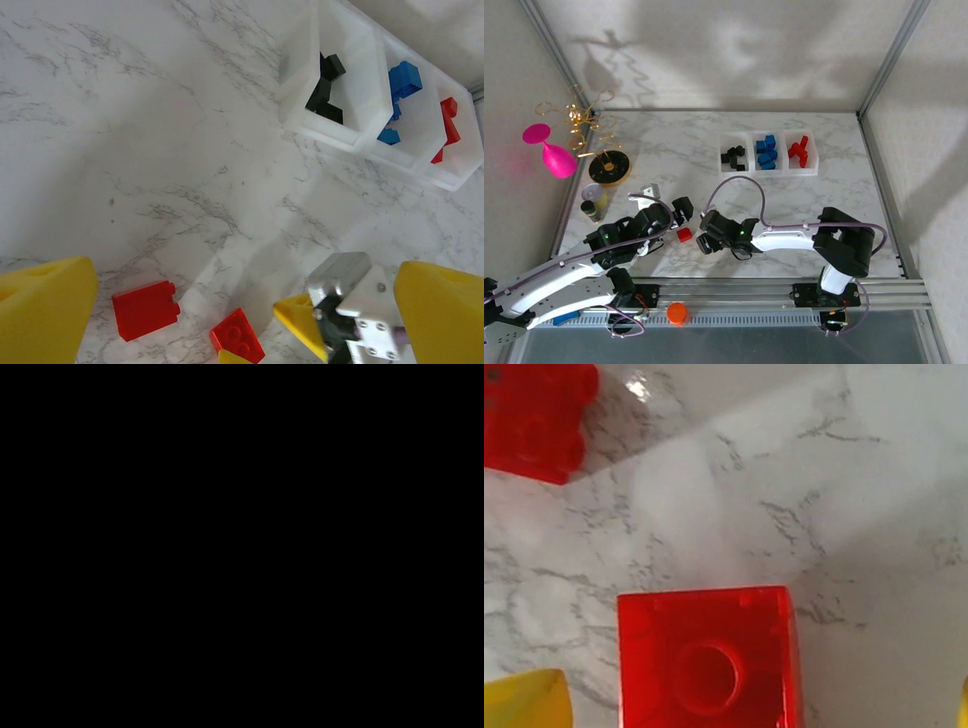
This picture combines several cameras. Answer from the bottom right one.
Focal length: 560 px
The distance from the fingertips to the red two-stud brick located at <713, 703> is 13mm.
